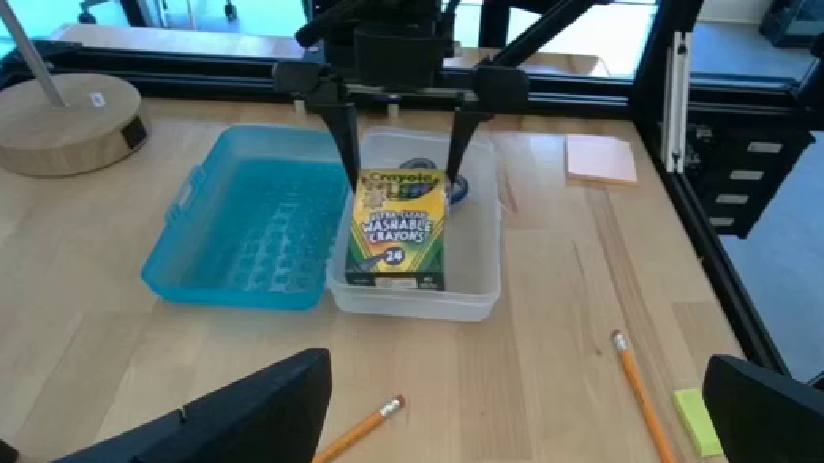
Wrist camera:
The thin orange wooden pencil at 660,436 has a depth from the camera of thirty-five centimetres.
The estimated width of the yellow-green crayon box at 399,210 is seven centimetres.
